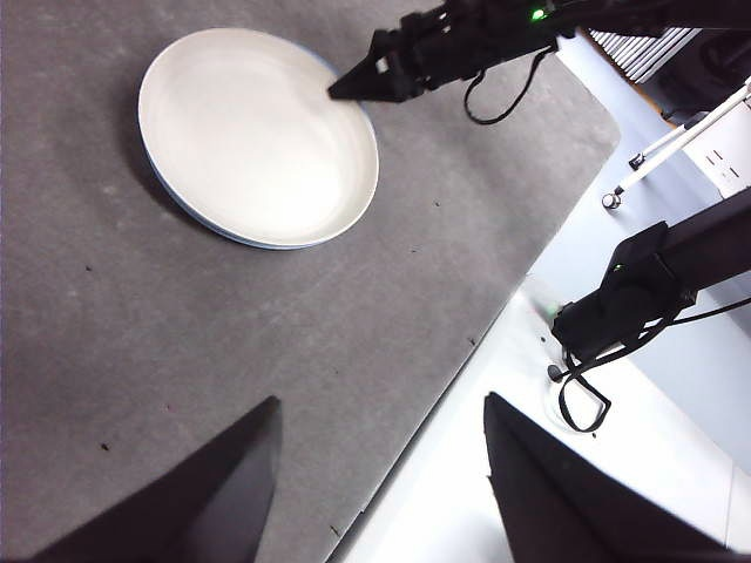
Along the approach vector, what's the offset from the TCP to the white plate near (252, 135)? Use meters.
0.406
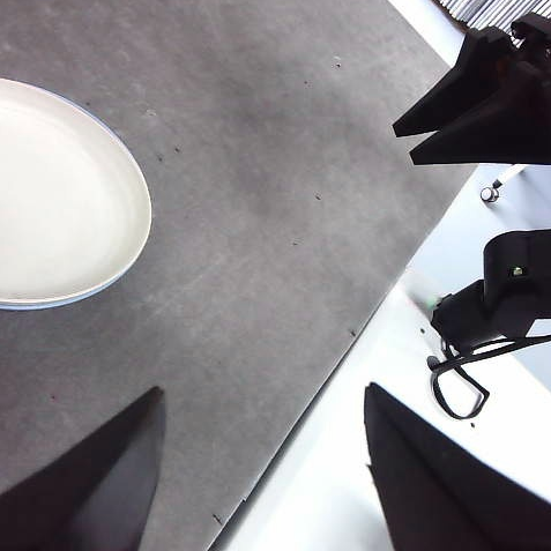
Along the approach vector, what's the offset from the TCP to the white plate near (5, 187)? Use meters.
0.293
